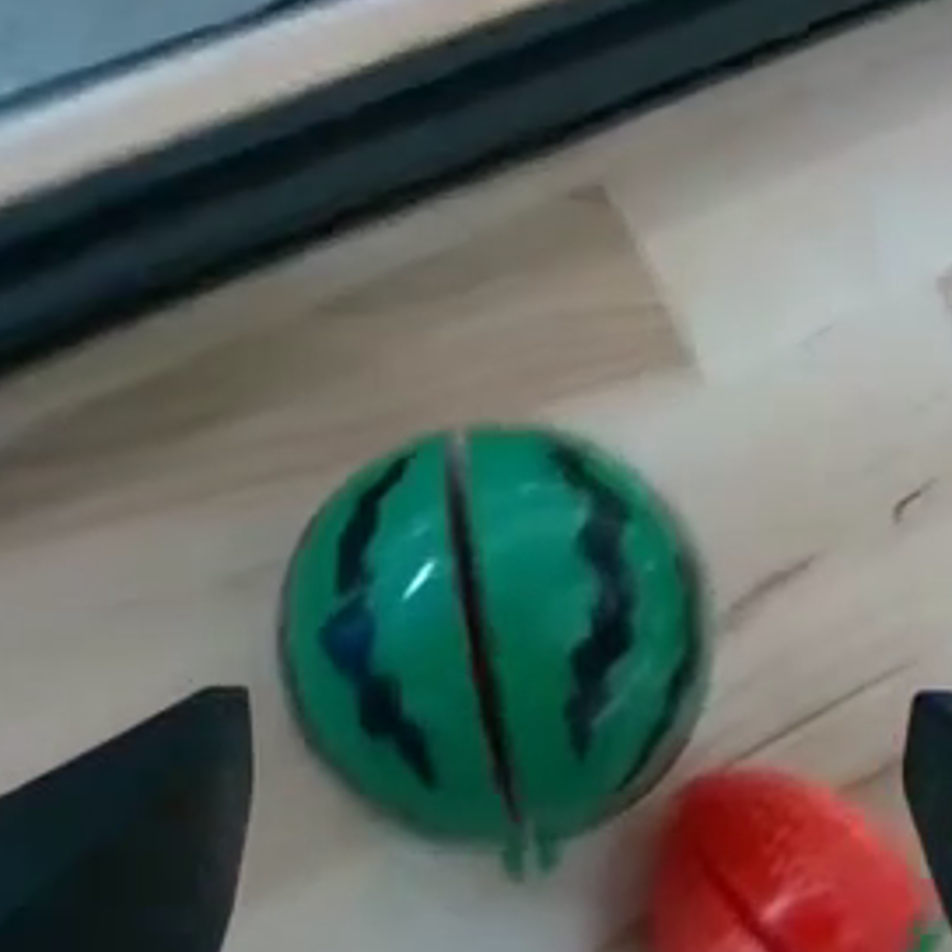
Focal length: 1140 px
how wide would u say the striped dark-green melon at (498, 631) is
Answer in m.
0.059 m

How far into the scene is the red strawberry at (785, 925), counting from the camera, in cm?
16.5 cm

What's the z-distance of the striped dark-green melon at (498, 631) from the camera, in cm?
14.0 cm

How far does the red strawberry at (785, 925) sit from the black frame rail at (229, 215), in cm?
13.9 cm

